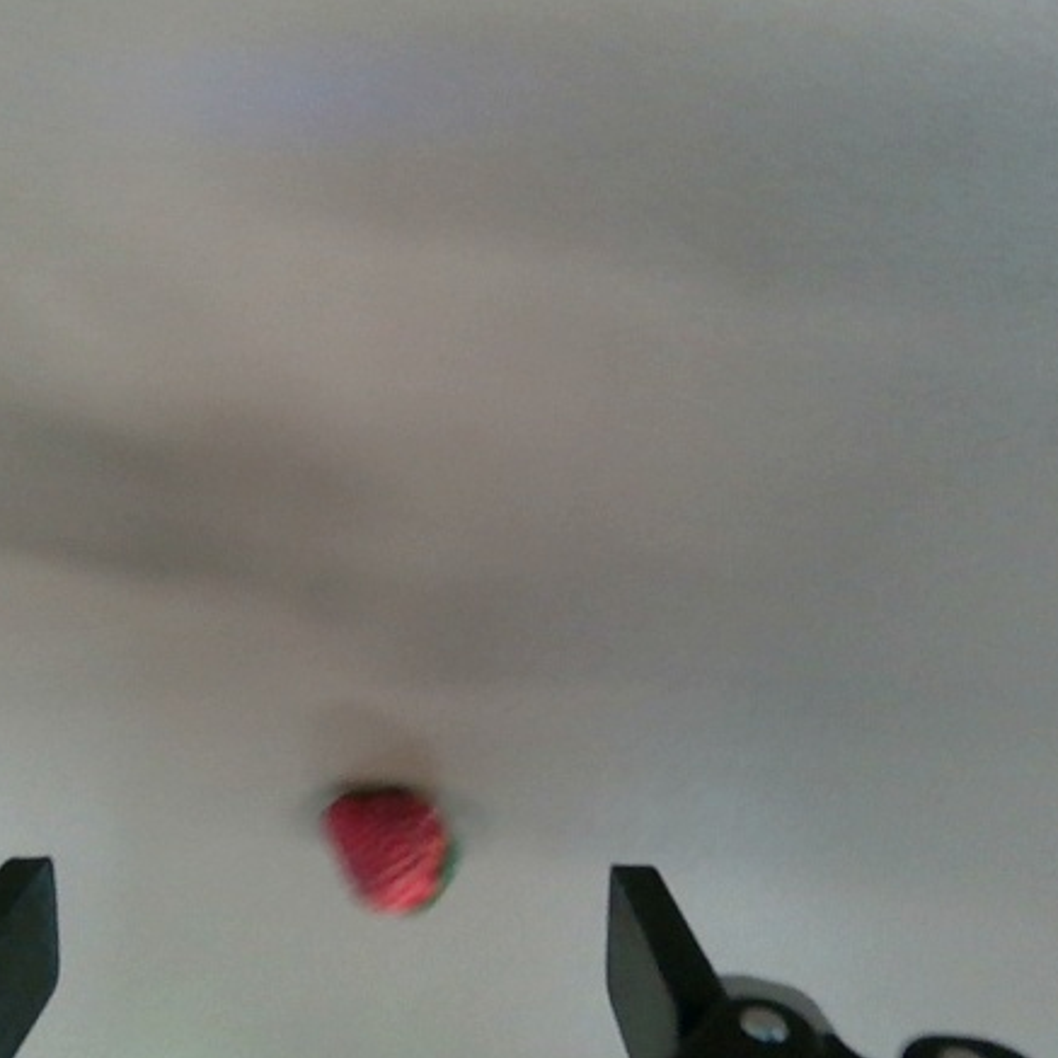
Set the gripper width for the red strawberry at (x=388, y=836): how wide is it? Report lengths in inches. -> 1.2 in
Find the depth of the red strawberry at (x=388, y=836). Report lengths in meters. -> 0.255 m
